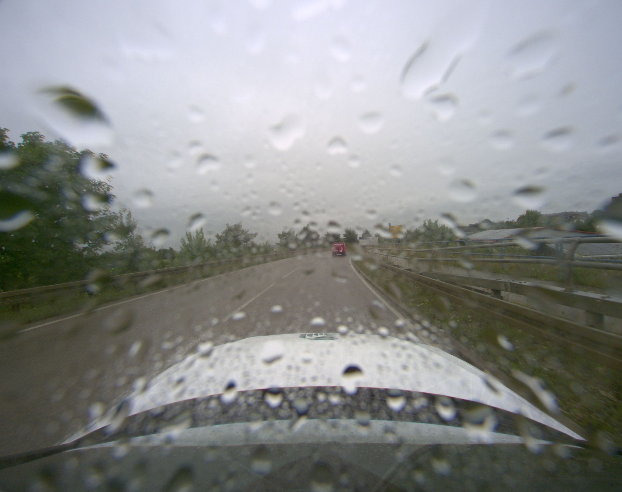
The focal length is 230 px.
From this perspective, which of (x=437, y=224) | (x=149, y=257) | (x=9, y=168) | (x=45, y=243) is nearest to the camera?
(x=9, y=168)

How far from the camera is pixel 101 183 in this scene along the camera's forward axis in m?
9.65

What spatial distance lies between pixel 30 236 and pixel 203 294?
5169 millimetres

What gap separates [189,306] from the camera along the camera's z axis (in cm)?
605

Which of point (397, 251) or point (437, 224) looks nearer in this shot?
point (397, 251)

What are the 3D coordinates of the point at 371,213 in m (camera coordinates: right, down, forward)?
(17.44, -9.57, 72.17)

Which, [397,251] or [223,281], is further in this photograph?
[397,251]

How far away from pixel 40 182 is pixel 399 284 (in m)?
11.8

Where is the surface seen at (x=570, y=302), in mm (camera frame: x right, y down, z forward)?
(2780, 619, 2533)

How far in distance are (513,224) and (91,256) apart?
8136 centimetres

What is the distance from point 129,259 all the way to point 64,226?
6.71m

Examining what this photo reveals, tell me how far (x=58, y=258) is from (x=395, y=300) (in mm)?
13183

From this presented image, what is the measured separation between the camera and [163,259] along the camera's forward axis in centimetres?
1875

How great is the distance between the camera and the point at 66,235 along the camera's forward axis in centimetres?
795

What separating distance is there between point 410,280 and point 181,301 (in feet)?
21.1

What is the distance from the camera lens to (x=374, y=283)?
8.46 metres

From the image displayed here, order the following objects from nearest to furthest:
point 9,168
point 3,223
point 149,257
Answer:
point 3,223 < point 9,168 < point 149,257

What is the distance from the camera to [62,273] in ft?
32.6

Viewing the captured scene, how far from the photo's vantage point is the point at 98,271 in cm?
1099

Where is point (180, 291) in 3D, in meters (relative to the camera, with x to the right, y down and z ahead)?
(-4.69, 1.60, 8.11)

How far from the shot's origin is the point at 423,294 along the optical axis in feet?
19.1

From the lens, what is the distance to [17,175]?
6951 millimetres

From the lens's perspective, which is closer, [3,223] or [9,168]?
[3,223]
